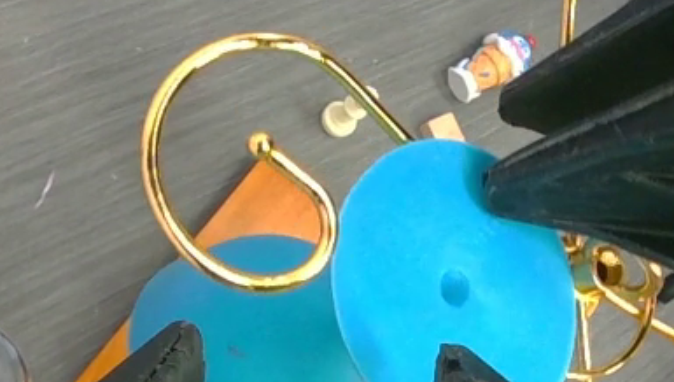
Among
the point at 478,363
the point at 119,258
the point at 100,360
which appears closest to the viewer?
the point at 478,363

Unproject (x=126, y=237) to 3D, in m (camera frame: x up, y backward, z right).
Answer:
(-0.030, -0.478, -0.133)

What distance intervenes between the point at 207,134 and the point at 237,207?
0.058 m

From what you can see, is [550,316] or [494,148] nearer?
[550,316]

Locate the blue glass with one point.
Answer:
(452,279)

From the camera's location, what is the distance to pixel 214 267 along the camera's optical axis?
0.153 m

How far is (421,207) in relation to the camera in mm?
184

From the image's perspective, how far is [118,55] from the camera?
0.503 meters

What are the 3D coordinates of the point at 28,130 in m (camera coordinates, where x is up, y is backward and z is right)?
(0.037, -0.469, -0.190)

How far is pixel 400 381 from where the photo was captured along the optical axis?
0.167 metres

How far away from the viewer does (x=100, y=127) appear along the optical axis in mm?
488

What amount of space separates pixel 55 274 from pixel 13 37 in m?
0.150

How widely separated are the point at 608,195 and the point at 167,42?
0.398 metres

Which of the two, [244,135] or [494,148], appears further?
[494,148]

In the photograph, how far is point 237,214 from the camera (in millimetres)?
494

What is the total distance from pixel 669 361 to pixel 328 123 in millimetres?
362

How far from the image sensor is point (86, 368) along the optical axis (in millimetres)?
442

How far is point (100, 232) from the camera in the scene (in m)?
0.473
